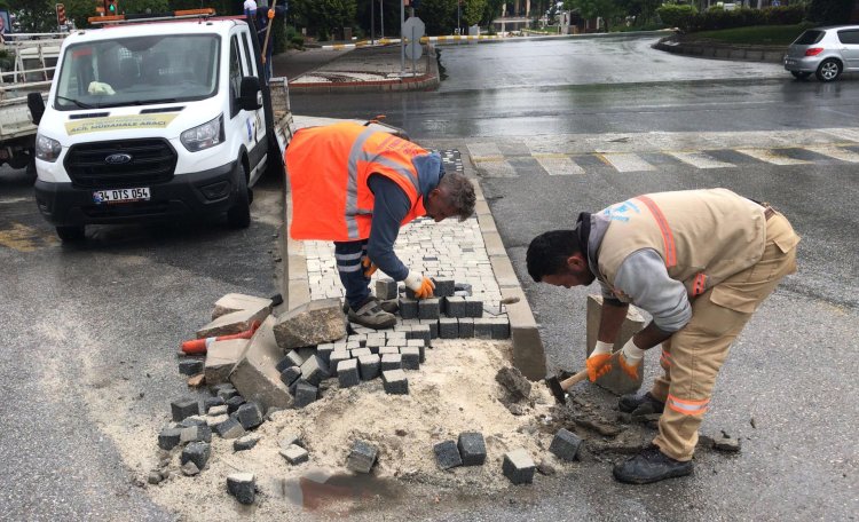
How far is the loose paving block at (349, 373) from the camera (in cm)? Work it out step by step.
Edges: (349, 359), (348, 387)
Physical size ≈ 17.2 cm
Size in pixels = √((349 − 348)² + (387 − 359)²) = 28 px
Focal length ≈ 760 px
Depth = focal length × physical size / size in pixels = 760 × 17.2 / 28 = 466.9 cm
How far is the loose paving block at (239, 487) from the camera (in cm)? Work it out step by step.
Edges: (243, 472), (243, 504)
Physical size ≈ 16.0 cm
Size in pixels = 504 − 472 = 32 px
Depth = focal length × physical size / size in pixels = 760 × 16.0 / 32 = 380.0 cm
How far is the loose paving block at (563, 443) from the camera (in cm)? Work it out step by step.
Edges: (552, 439), (579, 452)
Physical size ≈ 16.4 cm
Size in pixels = √((579 − 552)² + (452 − 439)²) = 30 px
Depth = focal length × physical size / size in pixels = 760 × 16.4 / 30 = 415.5 cm
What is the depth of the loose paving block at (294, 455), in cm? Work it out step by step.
Edges: (279, 453), (309, 453)
Physical size ≈ 15.7 cm
Size in pixels = 309 − 279 = 30 px
Depth = focal length × physical size / size in pixels = 760 × 15.7 / 30 = 397.7 cm
